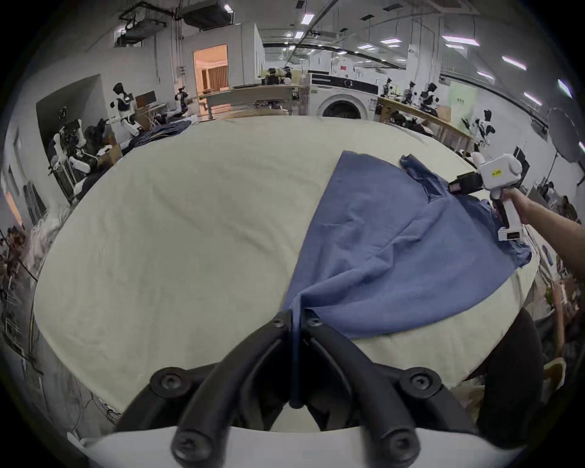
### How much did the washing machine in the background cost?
Can't tell from the photo.

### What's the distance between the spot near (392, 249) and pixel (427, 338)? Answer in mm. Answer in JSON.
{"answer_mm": 120}

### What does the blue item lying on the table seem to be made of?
It seems to be made of soft woven fabric.

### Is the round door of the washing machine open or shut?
It looks shut.

